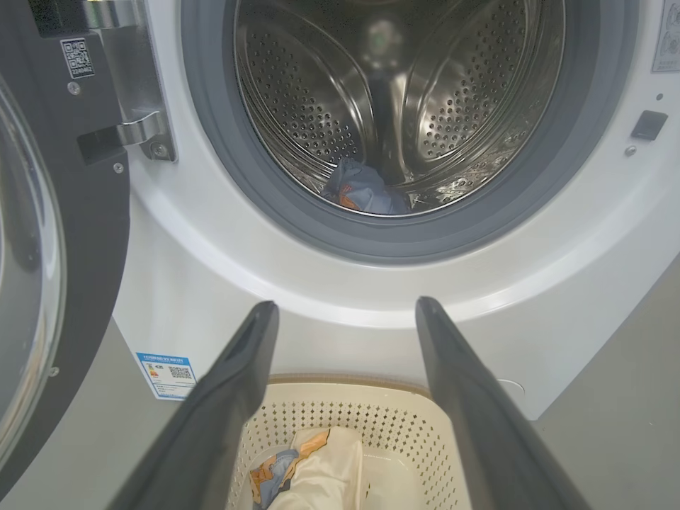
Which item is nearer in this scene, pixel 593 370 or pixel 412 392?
pixel 412 392

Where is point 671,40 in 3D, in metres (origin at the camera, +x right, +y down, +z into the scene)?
(0.237, -0.154, 0.226)

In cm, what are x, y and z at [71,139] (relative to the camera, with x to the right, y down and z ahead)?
(-16.0, -6.9, 21.0)

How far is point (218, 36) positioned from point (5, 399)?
0.867ft

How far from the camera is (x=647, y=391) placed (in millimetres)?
588

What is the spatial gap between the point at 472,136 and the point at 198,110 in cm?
45.9

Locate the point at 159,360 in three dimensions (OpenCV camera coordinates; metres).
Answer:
(-0.223, 0.130, 0.443)

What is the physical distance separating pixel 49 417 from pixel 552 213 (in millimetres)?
435

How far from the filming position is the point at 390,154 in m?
0.61

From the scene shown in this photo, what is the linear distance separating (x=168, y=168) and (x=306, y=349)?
0.25m

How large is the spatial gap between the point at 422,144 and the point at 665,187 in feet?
1.20

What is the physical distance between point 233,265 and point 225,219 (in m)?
0.05

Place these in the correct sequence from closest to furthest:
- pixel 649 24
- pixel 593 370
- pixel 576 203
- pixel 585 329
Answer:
pixel 649 24 < pixel 576 203 < pixel 585 329 < pixel 593 370

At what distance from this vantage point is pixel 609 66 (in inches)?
9.49

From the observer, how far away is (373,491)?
441 mm

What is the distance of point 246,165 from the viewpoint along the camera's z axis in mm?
299

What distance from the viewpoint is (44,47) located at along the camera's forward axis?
184mm

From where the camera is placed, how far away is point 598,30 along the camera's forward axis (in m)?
0.23

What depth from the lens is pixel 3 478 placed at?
0.700 ft

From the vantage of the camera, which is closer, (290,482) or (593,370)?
(290,482)

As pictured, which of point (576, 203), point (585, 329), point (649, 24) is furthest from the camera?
point (585, 329)

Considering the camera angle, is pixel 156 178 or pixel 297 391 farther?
pixel 297 391

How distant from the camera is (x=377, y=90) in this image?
1.776ft
